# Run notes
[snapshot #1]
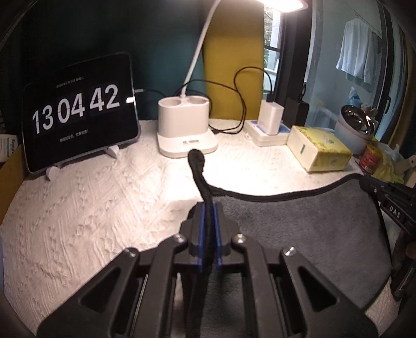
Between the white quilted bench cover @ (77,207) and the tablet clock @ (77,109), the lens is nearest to the white quilted bench cover.
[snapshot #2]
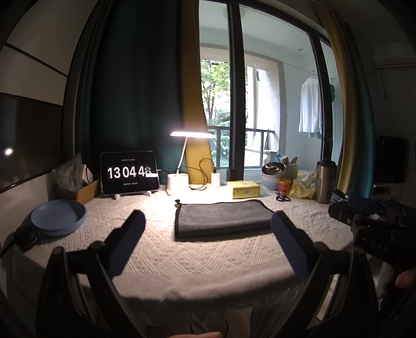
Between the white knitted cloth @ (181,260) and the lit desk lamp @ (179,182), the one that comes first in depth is the white knitted cloth.
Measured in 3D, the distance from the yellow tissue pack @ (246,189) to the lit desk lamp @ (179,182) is 277 mm.
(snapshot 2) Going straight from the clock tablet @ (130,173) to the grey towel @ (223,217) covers 419 mm.
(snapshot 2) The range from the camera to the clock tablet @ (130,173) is 606 mm.
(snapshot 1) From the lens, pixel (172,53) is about 222 mm away.
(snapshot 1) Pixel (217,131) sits 316 mm from the camera.
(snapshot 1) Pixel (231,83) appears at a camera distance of 282 mm.
